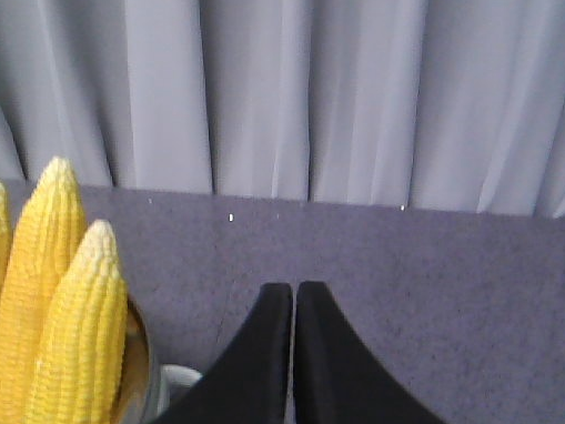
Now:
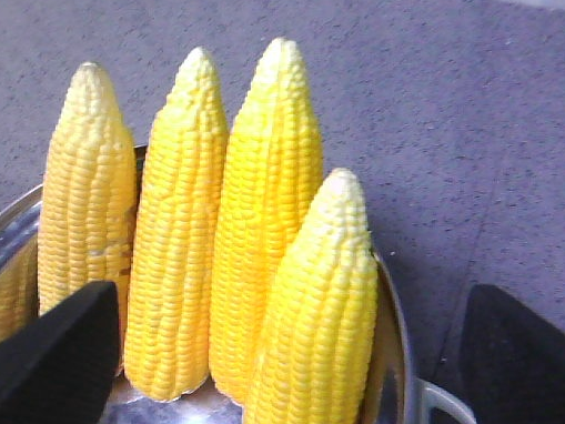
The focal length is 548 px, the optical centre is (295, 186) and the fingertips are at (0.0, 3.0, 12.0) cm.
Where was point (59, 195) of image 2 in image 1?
out of view
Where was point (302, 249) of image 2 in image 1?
[72, 270]
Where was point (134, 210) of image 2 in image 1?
out of view
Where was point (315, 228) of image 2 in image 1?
[82, 255]
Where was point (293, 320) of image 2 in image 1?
[65, 317]
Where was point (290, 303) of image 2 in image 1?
[63, 306]
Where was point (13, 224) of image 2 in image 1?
out of view
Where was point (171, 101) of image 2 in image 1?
out of view
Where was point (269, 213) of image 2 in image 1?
[47, 265]
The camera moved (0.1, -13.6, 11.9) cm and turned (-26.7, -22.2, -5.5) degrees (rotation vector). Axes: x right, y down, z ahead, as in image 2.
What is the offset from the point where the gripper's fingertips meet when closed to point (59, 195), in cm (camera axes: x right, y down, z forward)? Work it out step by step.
Match in image 1: out of view, so can't triangulate
Depth by eye ≈ 25.5 cm
Right of the camera = (x - centre x) × depth / focal length = (59 - 295) × 25.5 / 548 = -11.0 cm
Down from the camera = (y - centre y) × depth / focal length = (195 - 186) × 25.5 / 548 = 0.4 cm
Offset = (right, down, depth) - fingertips = (-11.0, 0.4, 25.5) - (0.0, 3.0, 12.0) = (-11.0, -2.6, 13.5) cm
Would the fingertips close on that exact spot? no
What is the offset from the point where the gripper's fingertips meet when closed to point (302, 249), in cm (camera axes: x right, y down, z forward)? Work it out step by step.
Match in image 1: (72, 270)
Lens distortion: small
With the camera's turn undone = (72, 270) rotated by (26.7, 22.2, 5.5) degrees = (300, -3)
Disparity in y = -3 - 249 = -252 px
Pixels from centre = -3 - 186 = -189 px
Depth = (focal length × move down - pixels from centre × move ahead) / disparity = (548 × (-13.6) - (-189) × 11.9) / (-252) = (-7452.8 - (-2249.1)) / (-252) = -5203.7 / (-252) = 20.6 cm
Right of the camera = (x - centre x) × depth / focal length = (302 - 295) × 20.6 / 548 = 0.3 cm
Down from the camera = (y - centre y) × depth / focal length = (249 - 186) × 20.6 / 548 = 2.4 cm
Offset = (right, down, depth) - fingertips = (0.3, 2.4, 20.6) - (0.0, 3.0, 12.0) = (0.3, -0.6, 8.6) cm
Would the fingertips close on that exact spot? no
